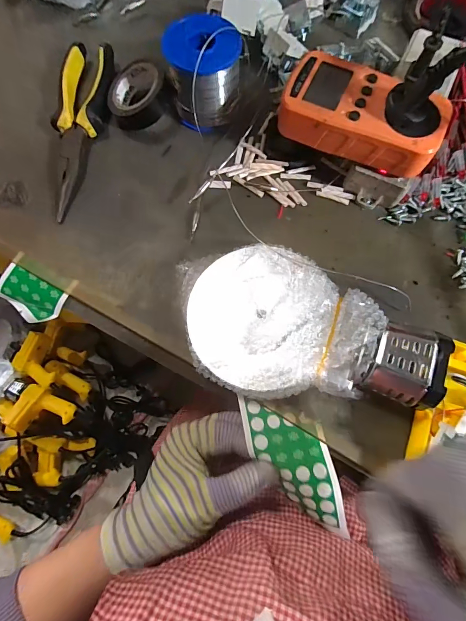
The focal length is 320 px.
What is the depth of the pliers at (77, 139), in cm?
30.9
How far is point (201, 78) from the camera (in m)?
0.264
